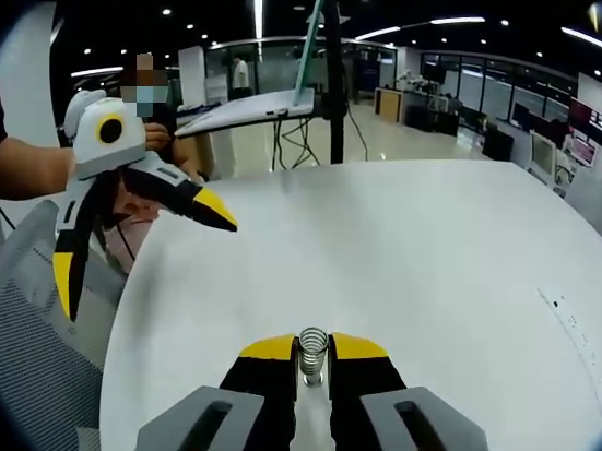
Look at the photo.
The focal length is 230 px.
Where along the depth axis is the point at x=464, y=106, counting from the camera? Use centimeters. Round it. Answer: approx. 382 centimeters
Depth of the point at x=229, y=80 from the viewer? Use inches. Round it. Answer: approx. 174 inches
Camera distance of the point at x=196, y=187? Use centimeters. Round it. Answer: approx. 19 centimeters
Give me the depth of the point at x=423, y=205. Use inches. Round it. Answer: approx. 14 inches
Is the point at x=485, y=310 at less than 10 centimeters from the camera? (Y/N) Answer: N
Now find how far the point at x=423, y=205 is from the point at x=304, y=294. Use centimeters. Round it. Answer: approx. 27 centimeters
